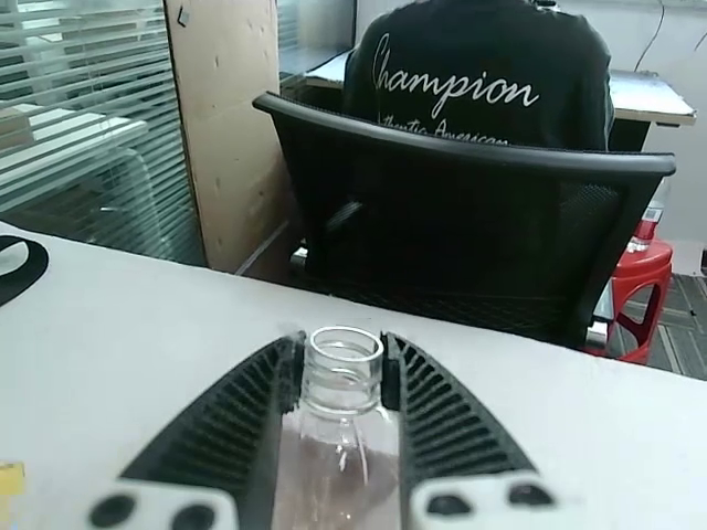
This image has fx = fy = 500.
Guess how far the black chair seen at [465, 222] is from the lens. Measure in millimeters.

648

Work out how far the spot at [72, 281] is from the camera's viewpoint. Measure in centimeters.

60.7

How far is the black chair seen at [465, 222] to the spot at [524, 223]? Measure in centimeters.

7.2

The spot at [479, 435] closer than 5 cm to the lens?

No.

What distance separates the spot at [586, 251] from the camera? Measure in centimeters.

65.3

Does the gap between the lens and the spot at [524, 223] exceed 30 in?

No.

